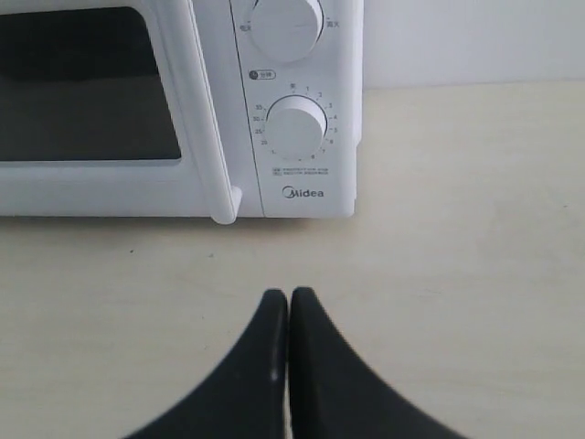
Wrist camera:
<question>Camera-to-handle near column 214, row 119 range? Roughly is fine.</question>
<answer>Its depth is about 339 mm.</answer>
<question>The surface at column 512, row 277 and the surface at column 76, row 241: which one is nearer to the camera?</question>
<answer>It's the surface at column 512, row 277.</answer>
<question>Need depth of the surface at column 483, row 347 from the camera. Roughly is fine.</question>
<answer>Looks like 306 mm.</answer>
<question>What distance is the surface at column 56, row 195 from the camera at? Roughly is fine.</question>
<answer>432 mm, roughly.</answer>
